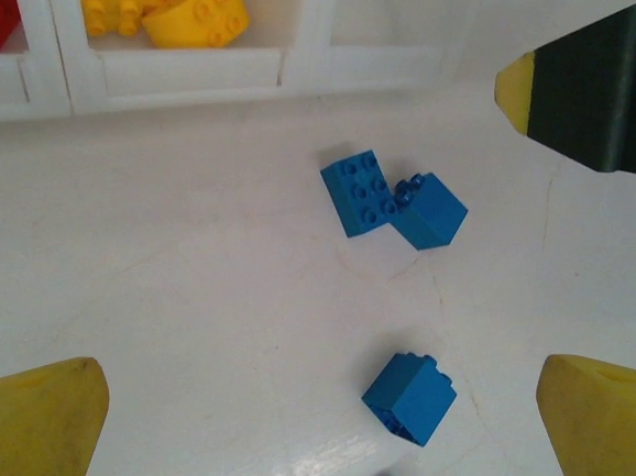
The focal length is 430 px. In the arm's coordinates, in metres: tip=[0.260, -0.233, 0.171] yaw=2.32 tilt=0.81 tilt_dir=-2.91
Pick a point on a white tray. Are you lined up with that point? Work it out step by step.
White tray: pixel (182, 70)
Going straight down, the gripper lands at: (186, 346)
Error right in the image: about -0.018 m
Error up in the image: about 0.132 m
Image right, in the arm's axes = (cos(yaw), sin(yaw)) = (cos(2.32), sin(2.32)) = (-0.681, 0.732)
Image up, in the arm's axes = (-sin(yaw), cos(yaw)) = (-0.732, -0.681)
Move = error right * image right + error up * image up = -0.018 * (-0.681, 0.732) + 0.132 * (-0.732, -0.681) = (-0.084, -0.103) m
Target = tip + move = (0.260, -0.233) + (-0.084, -0.103) = (0.176, -0.336) m
Length of the move = sqrt((-0.084)^2 + (-0.103)^2) = 0.133 m
Lined up (within 0.02 m)? 0.133 >= 0.02, so no
